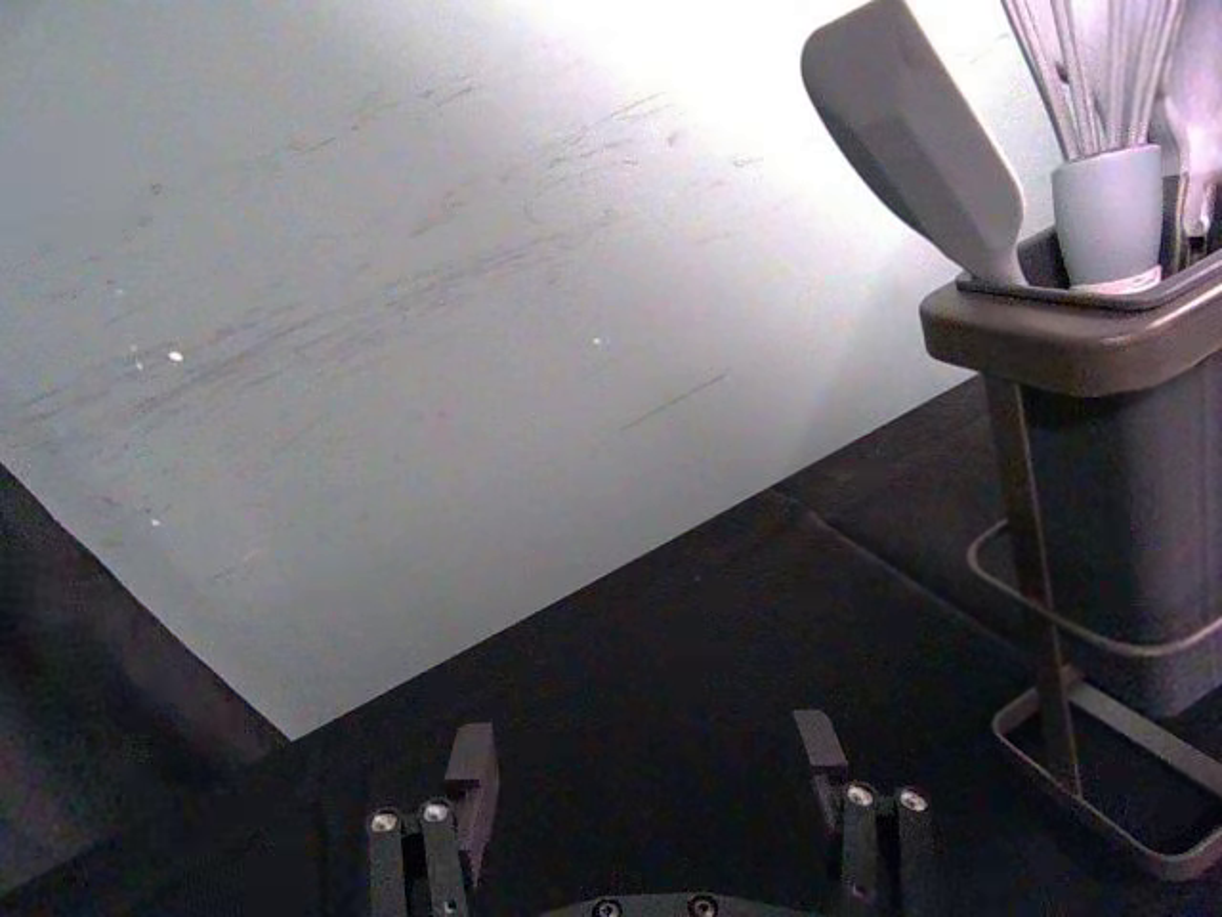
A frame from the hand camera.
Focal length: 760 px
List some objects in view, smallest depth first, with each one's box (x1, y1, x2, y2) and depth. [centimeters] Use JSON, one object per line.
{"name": "gray spatula", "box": [802, 0, 1025, 285], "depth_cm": 20.5}
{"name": "dark gray utensil holder", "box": [920, 231, 1222, 716], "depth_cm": 21.4}
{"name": "whisk", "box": [1002, 0, 1184, 160], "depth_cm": 24.4}

